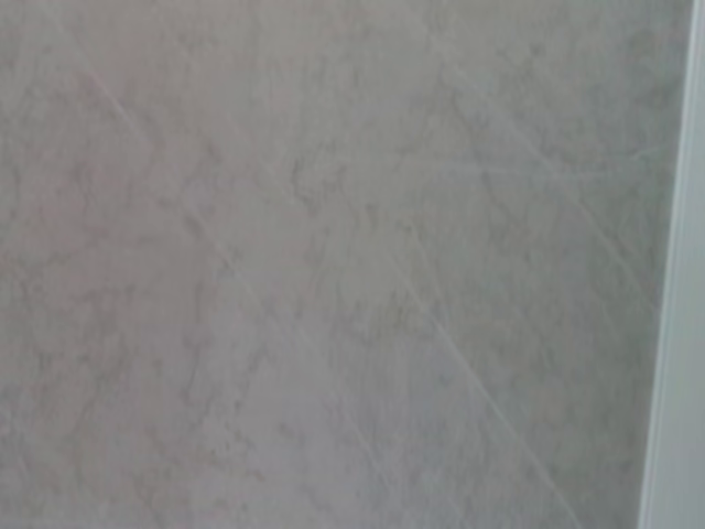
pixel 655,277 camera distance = 53.2 centimetres.
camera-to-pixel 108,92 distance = 52.3 centimetres.
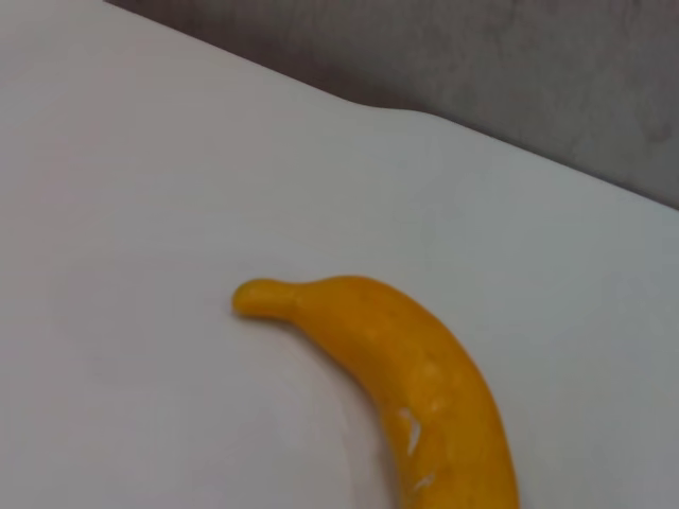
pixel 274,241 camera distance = 31.2 centimetres.
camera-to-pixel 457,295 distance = 31.2 centimetres.
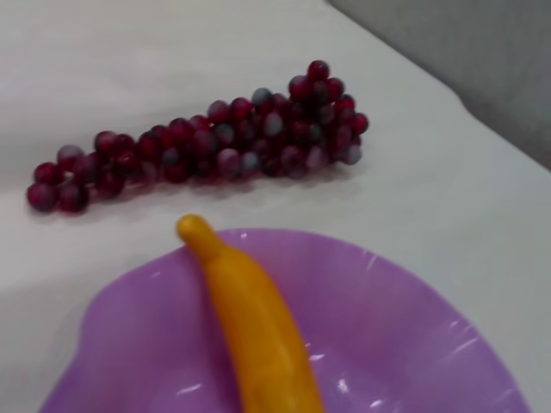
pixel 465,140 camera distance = 53.2 centimetres.
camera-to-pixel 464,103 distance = 61.1 centimetres.
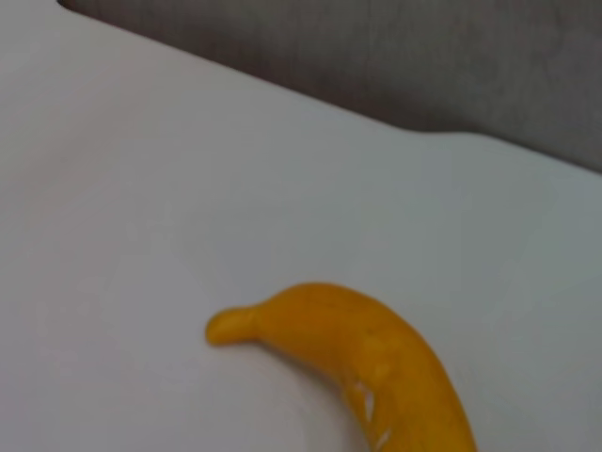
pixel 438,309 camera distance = 30.6 centimetres.
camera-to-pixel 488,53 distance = 37.8 centimetres.
